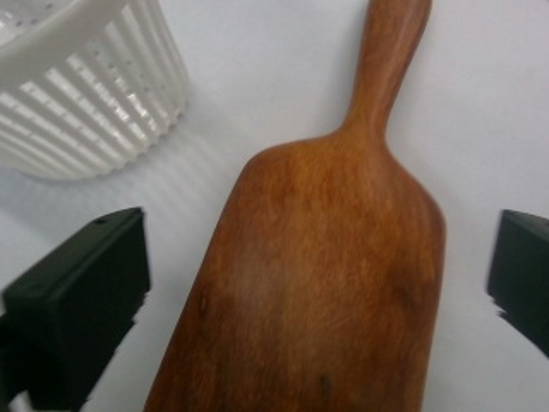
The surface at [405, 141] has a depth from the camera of 178 mm.
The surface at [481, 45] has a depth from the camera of 187 mm.
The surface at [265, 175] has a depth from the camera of 138 mm.
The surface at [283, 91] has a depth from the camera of 187 mm.
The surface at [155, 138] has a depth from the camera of 172 mm.
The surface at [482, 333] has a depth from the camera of 157 mm.
